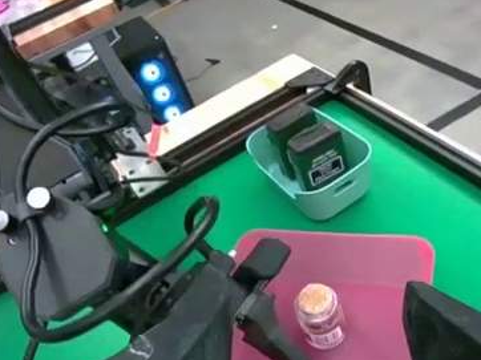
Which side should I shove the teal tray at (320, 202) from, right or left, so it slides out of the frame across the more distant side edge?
Right

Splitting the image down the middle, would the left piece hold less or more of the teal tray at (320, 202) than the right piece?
Less

